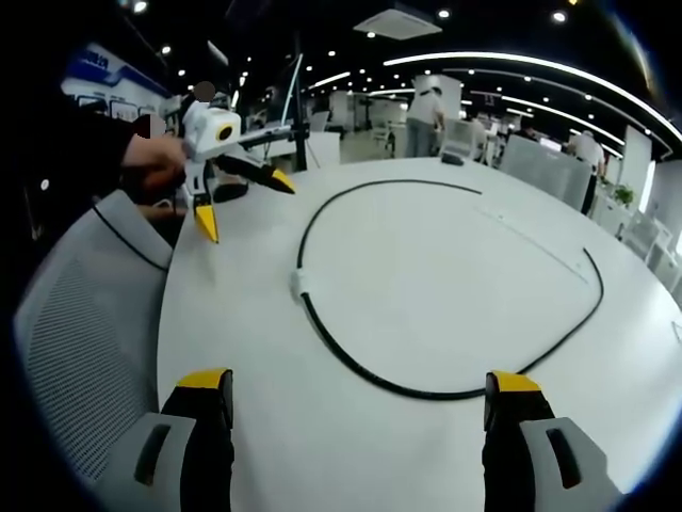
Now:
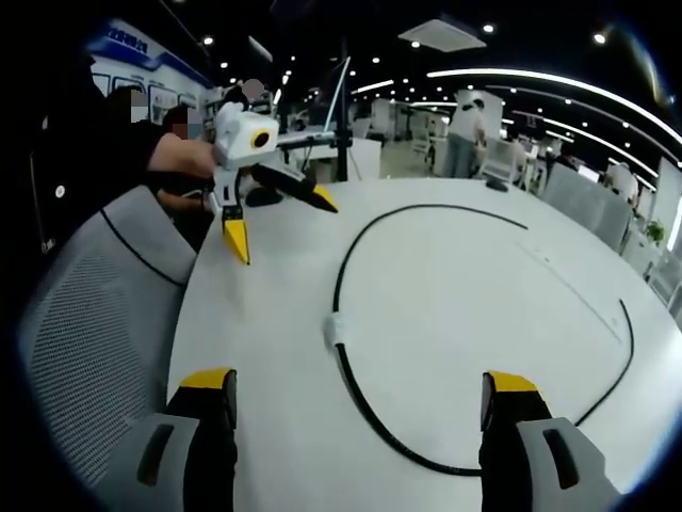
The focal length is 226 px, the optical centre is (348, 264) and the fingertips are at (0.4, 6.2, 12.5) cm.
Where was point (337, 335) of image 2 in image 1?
[301, 287]
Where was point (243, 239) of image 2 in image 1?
[212, 222]
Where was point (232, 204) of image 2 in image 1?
[202, 192]
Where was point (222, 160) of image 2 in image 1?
[191, 154]
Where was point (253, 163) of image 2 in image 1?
[218, 154]
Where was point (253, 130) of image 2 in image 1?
[218, 125]
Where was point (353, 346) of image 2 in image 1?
[317, 295]
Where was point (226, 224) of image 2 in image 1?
[197, 210]
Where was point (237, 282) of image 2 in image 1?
[209, 260]
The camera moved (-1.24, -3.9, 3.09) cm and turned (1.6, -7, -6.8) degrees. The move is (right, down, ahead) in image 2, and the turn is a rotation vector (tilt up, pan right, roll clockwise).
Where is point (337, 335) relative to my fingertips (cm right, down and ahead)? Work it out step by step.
Match in image 1: (301, 287)
Lens distortion: small
With the camera's turn undone = (301, 287) rotated by (-1.6, 7, 6.8) degrees = (326, 289)
Shift in y = 289 − 335 = -46 px
Pixels from centre = 289 − 264 = 25 px
Depth = (focal length × move down − pixels from centre × move ahead) / shift = (226 × (-3.9) − 25 × 3.09) / (-46) = (-881.4 − 77.25) / (-46) = -958.65 / (-46) = 20.8 cm
Right of the camera ≈ -1.1 cm
Down from the camera ≈ 6.8 cm
From the fingertips = (right, down, depth) − fingertips = (-1.1, 6.8, 20.8) − (0.4, 6.2, 12.5) = (-1.5, 0.6, 8.3) cm
Would the fingertips close on that exact spot? no
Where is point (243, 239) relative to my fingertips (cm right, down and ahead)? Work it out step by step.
Match in image 1: (212, 222)
Lens distortion: too large to triangulate
Depth by eye ≈ 22.1 cm
Right of the camera ≈ -11.2 cm
Down from the camera ≈ -2.7 cm
From the fingertips = (right, down, depth) − fingertips = (-11.2, -2.7, 22.1) − (0.4, 6.2, 12.5) = (-11.6, -8.9, 9.6) cm
Would the fingertips close on that exact spot? no
